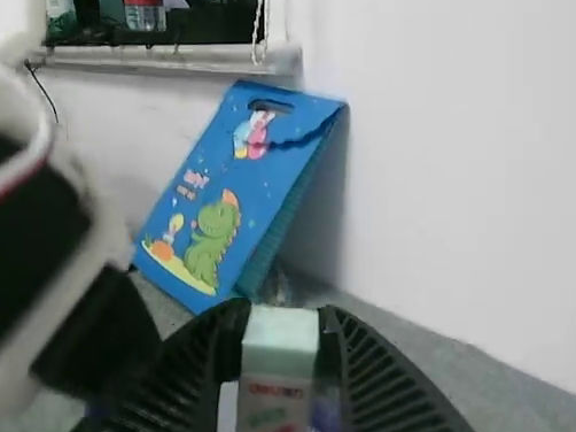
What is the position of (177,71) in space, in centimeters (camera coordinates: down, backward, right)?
(-21.6, -78.7, -16.6)

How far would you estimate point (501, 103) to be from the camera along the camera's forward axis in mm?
414

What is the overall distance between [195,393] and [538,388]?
38.3 centimetres

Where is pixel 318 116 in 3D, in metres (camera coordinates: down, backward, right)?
(-0.105, -0.544, 0.032)

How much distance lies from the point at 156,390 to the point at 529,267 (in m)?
0.40

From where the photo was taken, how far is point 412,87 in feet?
1.56

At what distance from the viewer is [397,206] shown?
51.5 cm

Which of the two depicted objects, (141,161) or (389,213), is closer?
(389,213)

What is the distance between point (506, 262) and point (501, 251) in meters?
0.01

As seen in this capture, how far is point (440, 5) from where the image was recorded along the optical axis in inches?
17.42

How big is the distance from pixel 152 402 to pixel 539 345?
1.384 feet

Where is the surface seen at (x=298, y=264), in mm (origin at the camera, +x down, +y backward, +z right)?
(60, -631, 13)

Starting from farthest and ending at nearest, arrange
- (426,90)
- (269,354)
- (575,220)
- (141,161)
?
(141,161), (426,90), (575,220), (269,354)

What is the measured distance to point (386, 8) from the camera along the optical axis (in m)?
0.49

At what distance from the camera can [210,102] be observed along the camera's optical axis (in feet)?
2.41

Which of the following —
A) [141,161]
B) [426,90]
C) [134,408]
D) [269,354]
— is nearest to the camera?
[134,408]

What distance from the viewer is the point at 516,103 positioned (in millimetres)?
406

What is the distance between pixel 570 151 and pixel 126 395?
38.5 cm

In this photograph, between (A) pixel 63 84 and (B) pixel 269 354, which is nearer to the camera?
(B) pixel 269 354

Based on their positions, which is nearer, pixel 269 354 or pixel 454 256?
pixel 269 354

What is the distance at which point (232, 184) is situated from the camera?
1.908 ft

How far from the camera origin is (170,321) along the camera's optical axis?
19.86 inches

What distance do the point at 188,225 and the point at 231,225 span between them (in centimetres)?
6.8
